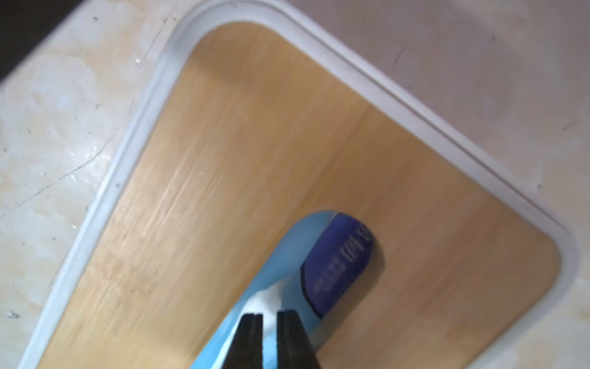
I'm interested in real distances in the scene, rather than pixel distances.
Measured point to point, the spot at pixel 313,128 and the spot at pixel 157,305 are 70 millimeters apart.
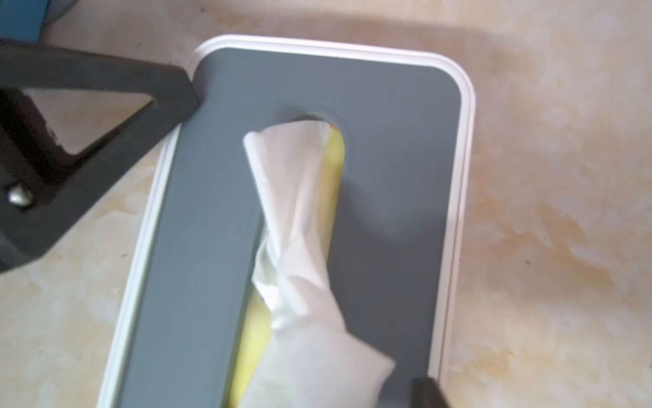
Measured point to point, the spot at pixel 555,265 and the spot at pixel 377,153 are 111 millimeters apart.
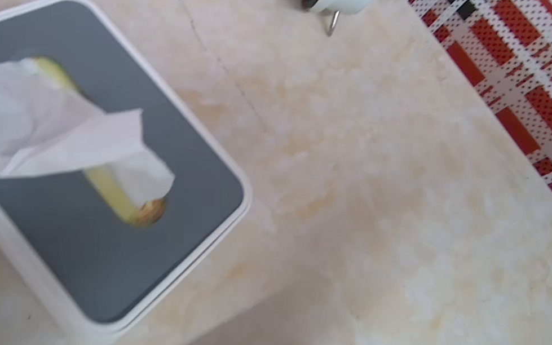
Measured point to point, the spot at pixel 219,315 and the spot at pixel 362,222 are 159 millimeters apart.
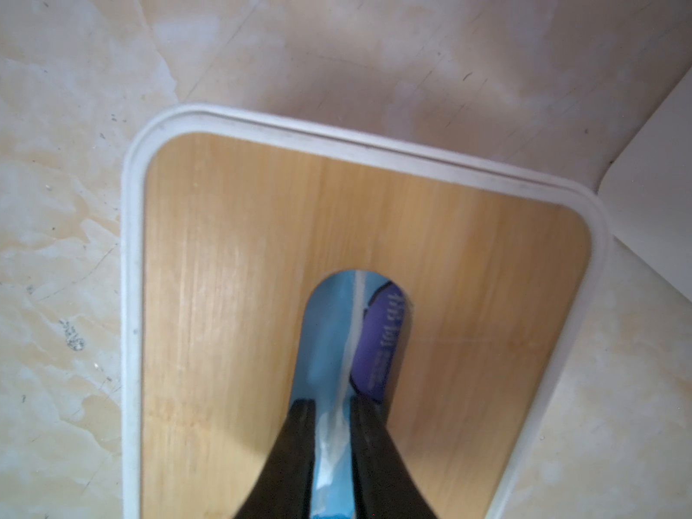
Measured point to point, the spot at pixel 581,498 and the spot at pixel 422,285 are 213 millimeters apart.
